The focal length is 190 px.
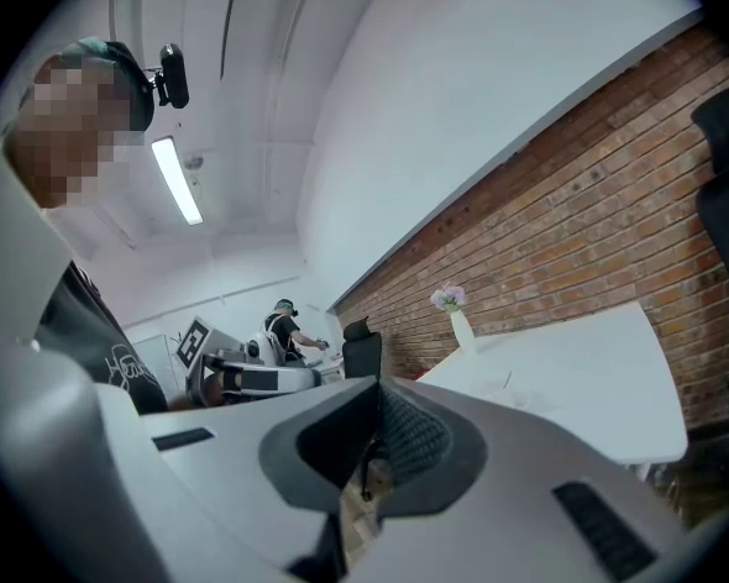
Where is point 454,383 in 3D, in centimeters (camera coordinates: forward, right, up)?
(59.9, 32.1, -33.9)

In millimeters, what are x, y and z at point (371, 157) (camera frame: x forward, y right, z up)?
(1065, 34, 880)

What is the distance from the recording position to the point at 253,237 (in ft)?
9.842

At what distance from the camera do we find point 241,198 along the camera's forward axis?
2279 millimetres

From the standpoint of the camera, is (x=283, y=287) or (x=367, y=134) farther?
(x=283, y=287)

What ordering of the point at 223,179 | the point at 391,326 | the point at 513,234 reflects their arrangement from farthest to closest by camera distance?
1. the point at 223,179
2. the point at 391,326
3. the point at 513,234

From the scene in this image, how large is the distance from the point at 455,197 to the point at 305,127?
1.931 m

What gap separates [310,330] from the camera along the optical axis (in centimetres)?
289.9

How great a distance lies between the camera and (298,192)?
100.81 inches

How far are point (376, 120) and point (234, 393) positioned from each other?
4.632 feet

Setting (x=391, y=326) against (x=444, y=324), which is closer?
(x=444, y=324)

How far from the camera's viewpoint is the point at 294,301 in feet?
9.683

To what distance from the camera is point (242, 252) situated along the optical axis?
286.3cm

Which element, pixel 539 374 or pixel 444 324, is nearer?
pixel 539 374

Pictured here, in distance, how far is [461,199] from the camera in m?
0.797

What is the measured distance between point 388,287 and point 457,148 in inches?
44.03

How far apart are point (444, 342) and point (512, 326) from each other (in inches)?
19.43

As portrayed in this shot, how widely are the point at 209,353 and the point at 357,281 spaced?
156.7cm

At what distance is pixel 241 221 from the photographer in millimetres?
2737

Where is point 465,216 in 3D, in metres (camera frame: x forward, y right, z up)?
(0.812, 0.497, 0.372)

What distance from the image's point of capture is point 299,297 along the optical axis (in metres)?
2.999

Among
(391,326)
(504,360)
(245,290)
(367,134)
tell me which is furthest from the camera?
(245,290)

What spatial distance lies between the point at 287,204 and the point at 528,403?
337.3 centimetres
